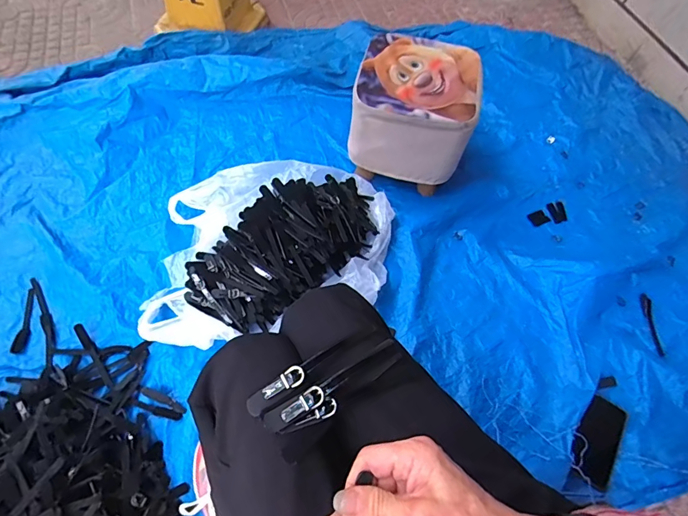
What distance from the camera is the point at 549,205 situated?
1.066m

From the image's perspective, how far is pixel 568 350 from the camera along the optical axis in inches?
33.77

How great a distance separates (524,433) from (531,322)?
0.235m

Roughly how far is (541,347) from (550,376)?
6.1 centimetres

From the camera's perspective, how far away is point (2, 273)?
0.901m

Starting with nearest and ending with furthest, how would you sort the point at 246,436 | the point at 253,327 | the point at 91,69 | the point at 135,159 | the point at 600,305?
the point at 246,436 → the point at 253,327 → the point at 600,305 → the point at 135,159 → the point at 91,69

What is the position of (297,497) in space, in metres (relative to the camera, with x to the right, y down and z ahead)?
(-0.039, 0.203, 0.356)

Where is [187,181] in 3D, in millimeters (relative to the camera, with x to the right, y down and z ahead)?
(-390, -192, 1052)

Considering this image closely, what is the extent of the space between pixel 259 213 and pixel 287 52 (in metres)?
0.735

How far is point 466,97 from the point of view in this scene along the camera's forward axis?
86.7cm

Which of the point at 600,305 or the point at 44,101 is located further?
the point at 44,101

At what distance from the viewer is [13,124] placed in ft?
3.515

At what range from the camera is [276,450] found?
364 mm

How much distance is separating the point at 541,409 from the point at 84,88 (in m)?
1.309

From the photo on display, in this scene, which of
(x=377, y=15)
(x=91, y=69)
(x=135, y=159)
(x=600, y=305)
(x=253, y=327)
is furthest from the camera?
(x=377, y=15)

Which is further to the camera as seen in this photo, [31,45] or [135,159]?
[31,45]

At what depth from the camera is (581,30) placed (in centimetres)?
149.1

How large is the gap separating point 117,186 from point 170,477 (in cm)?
67.9

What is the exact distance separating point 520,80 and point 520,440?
1.011m

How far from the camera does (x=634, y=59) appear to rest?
53.24 inches

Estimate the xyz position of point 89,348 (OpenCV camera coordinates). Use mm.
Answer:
(-492, 174, 812)

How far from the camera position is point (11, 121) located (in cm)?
107.1
